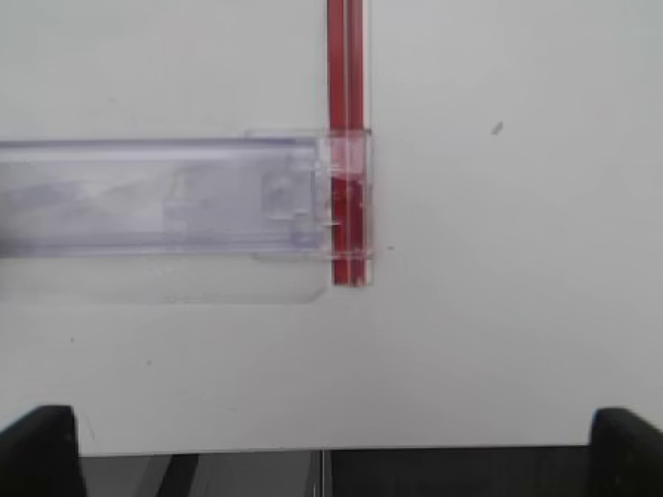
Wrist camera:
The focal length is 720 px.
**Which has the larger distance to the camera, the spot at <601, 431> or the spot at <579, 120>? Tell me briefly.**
Farther: the spot at <579, 120>

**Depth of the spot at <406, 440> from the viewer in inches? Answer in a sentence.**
Its depth is about 9.3 inches.

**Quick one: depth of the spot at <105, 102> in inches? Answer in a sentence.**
It's about 8.2 inches away.

